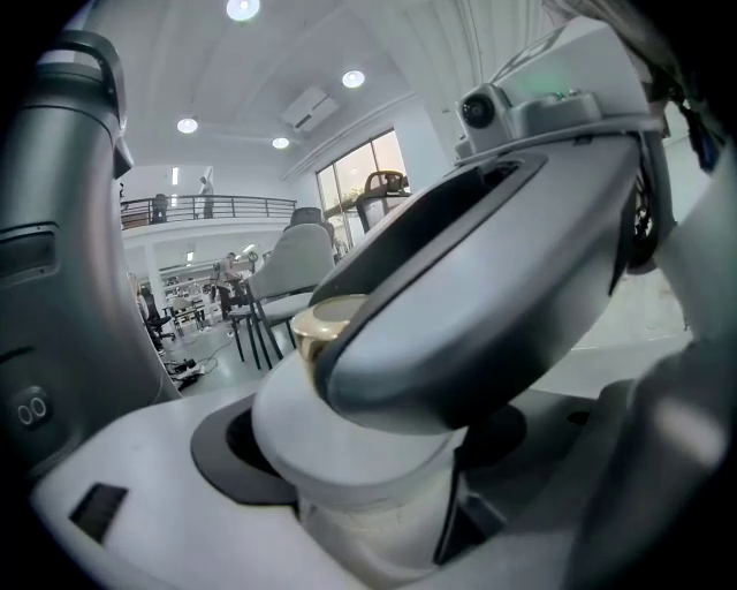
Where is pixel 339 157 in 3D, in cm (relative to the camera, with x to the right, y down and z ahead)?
(-93.7, -438.2, 473.7)

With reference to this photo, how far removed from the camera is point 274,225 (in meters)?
5.183

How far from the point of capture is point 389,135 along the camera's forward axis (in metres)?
3.795

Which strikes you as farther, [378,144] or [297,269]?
[378,144]

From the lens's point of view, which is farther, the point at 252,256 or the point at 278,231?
the point at 278,231

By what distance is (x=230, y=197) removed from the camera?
3825mm

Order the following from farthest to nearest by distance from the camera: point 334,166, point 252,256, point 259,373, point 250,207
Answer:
point 334,166
point 250,207
point 252,256
point 259,373

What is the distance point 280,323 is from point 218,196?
17.492 feet

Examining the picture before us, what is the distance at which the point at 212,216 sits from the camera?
11.536 feet

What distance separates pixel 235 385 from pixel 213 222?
4.939 metres

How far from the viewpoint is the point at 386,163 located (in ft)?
13.705

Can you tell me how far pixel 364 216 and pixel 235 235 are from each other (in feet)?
16.768

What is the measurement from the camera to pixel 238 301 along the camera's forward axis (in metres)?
2.257

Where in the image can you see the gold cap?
[320,326]

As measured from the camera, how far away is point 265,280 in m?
0.681

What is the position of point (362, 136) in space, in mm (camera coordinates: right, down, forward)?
(-175, -4487, 3987)

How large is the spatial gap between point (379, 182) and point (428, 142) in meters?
3.772

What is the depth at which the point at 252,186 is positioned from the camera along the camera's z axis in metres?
4.290
